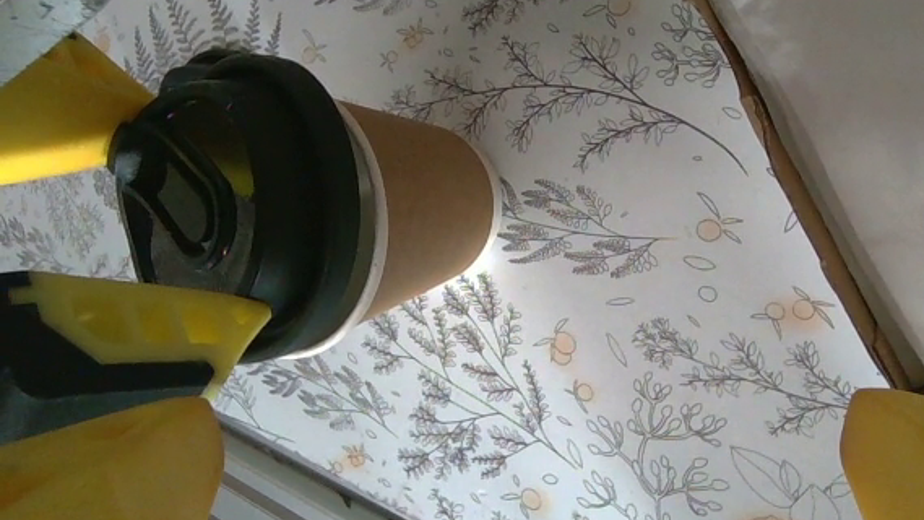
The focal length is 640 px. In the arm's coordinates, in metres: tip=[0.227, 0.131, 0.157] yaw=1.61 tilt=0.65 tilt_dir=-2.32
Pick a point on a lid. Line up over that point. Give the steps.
Lid: pixel (236, 171)
Spot straight below the gripper: (726, 284)
Error right in the image ≈ -0.098 m
Error up in the image ≈ 0.040 m
Image right, in the arm's axes = (cos(yaw), sin(yaw)) = (cos(1.61), sin(1.61)) = (-0.039, 0.999)
Image up, in the arm's axes = (-sin(yaw), cos(yaw)) = (-0.999, -0.039)
Move = error right · image right + error up · image up = -0.098 · (-0.039, 0.999) + 0.040 · (-0.999, -0.039) = (-0.036, -0.099) m
Goal = tip + move = (0.227, 0.131) + (-0.036, -0.099) = (0.191, 0.032) m
Distance to move = √((-0.036)² + (-0.099)²) = 0.105 m
Lined up before the move (within 0.02 m)? 0.105 ≥ 0.02, so no
